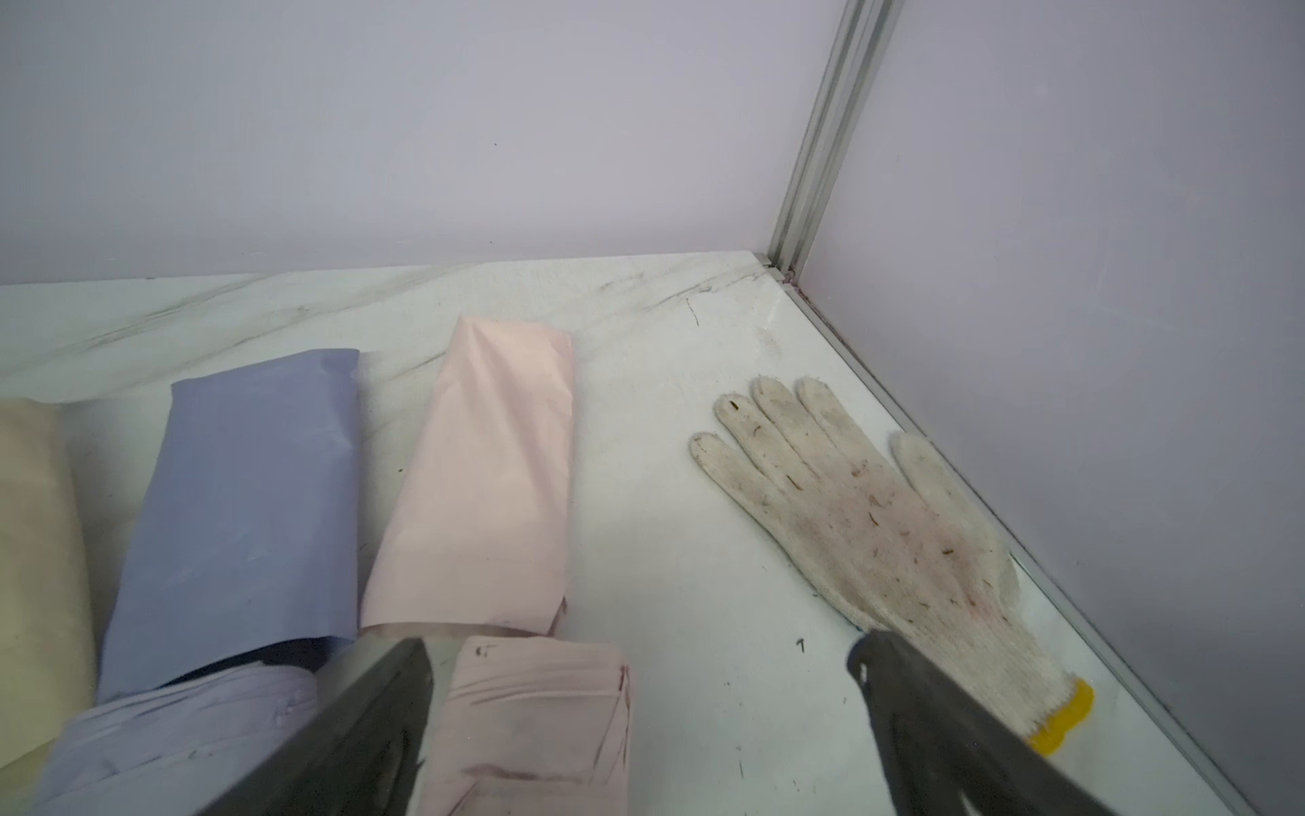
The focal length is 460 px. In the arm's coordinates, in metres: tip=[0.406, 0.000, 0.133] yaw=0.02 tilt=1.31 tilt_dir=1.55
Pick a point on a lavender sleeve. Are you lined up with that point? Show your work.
Lavender sleeve: pixel (241, 493)
Going straight down, the gripper lands at: (607, 792)
Offset right in the picture ≈ -0.166 m
Offset up in the picture ≈ 0.083 m
Picture right, in the arm's axes = (cos(yaw), sin(yaw)) = (cos(0.02), sin(0.02)) = (1.000, 0.020)
Picture up, in the arm's axes = (-sin(yaw), cos(yaw)) = (-0.020, 1.000)
Move = offset right × picture right + offset up × picture up = -0.166 × (1.000, 0.020) + 0.083 × (-0.020, 1.000) = (-0.168, 0.080) m
Goal = tip + move = (0.406, 0.000) + (-0.168, 0.080) = (0.238, 0.080) m
Distance to move = √((-0.168)² + 0.080²) = 0.186 m
Lined up (within 0.02 m)? 0.186 ≥ 0.02, so no
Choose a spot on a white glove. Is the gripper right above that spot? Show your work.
White glove: pixel (883, 537)
Going straight down, the gripper lands at: (607, 792)
Offset right in the picture ≈ 0.150 m
Offset up in the picture ≈ 0.111 m
Picture right, in the arm's axes = (cos(yaw), sin(yaw)) = (cos(0.02), sin(0.02)) = (1.000, 0.020)
Picture up, in the arm's axes = (-sin(yaw), cos(yaw)) = (-0.020, 1.000)
Move = offset right × picture right + offset up × picture up = 0.150 × (1.000, 0.020) + 0.111 × (-0.020, 1.000) = (0.148, 0.114) m
Goal = tip + move = (0.406, 0.000) + (0.148, 0.114) = (0.554, 0.114) m
Distance to move = √(0.148² + 0.114²) = 0.187 m
Lined up (within 0.02 m)? 0.187 ≥ 0.02, so no
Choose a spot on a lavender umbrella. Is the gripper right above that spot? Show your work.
Lavender umbrella: pixel (175, 727)
Going straight down, the gripper lands at: (607, 792)
Offset right in the picture ≈ -0.127 m
Offset up in the picture ≈ 0.001 m
Picture right, in the arm's axes = (cos(yaw), sin(yaw)) = (cos(0.02), sin(0.02)) = (1.000, 0.020)
Picture up, in the arm's axes = (-sin(yaw), cos(yaw)) = (-0.020, 1.000)
Move = offset right × picture right + offset up × picture up = -0.127 × (1.000, 0.020) + 0.001 × (-0.020, 1.000) = (-0.127, -0.002) m
Goal = tip + move = (0.406, 0.000) + (-0.127, -0.002) = (0.279, -0.002) m
Distance to move = √((-0.127)² + (-0.002)²) = 0.127 m
Lined up (within 0.02 m)? 0.127 ≥ 0.02, so no
